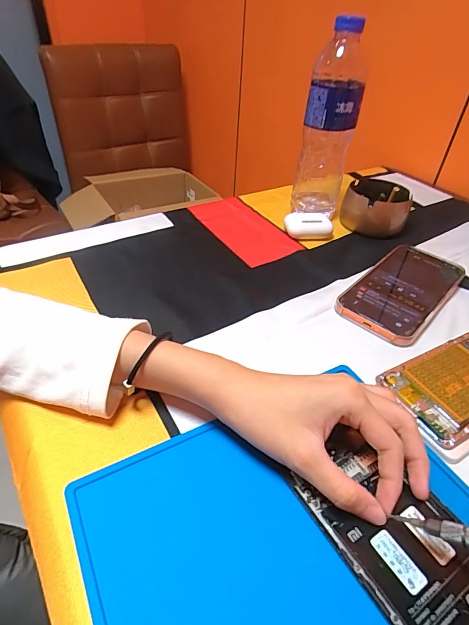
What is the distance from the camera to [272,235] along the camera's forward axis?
50.3cm

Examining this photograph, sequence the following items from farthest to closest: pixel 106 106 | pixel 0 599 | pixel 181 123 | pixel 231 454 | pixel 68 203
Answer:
pixel 181 123 > pixel 106 106 > pixel 68 203 > pixel 0 599 > pixel 231 454

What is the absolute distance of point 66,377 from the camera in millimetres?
263

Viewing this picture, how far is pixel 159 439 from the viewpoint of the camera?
26.3 centimetres

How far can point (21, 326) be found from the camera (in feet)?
0.910

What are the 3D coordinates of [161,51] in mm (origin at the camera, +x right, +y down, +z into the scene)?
(-221, -789, 1156)

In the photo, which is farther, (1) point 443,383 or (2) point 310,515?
(1) point 443,383

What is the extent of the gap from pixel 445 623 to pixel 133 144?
129.5cm

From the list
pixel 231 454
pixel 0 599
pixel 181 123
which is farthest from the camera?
pixel 181 123

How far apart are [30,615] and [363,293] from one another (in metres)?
0.479

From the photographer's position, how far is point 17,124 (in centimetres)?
113.0

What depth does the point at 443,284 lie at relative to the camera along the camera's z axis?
41.1 cm

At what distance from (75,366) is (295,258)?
28.7cm

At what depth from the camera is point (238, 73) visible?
4.279 feet

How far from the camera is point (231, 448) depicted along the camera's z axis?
25.9cm

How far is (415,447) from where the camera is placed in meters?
0.239

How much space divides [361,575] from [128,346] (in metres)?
0.192

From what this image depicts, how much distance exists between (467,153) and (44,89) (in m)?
1.105

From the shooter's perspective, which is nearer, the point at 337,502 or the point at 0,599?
the point at 337,502

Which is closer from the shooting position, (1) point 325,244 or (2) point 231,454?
(2) point 231,454

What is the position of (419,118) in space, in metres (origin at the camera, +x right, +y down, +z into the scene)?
(0.301, -0.316, 0.622)

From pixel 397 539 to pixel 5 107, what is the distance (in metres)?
1.368

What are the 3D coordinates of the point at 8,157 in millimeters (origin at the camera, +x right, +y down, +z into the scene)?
(-694, -476, 1172)
